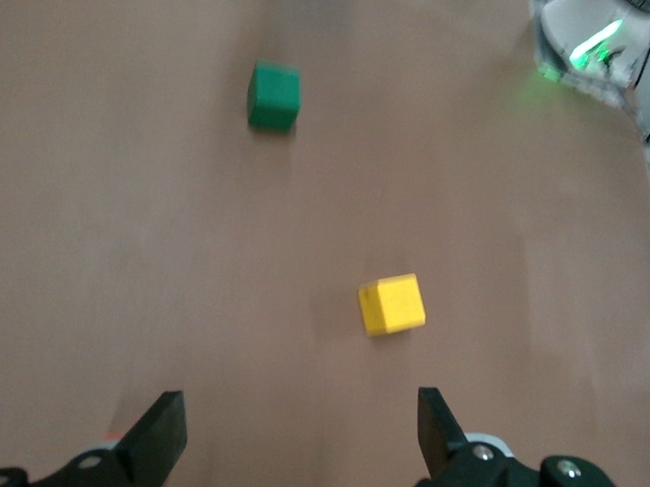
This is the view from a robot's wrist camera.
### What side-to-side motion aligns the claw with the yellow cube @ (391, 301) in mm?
Right by 77 millimetres

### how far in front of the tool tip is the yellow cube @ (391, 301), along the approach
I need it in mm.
253 millimetres

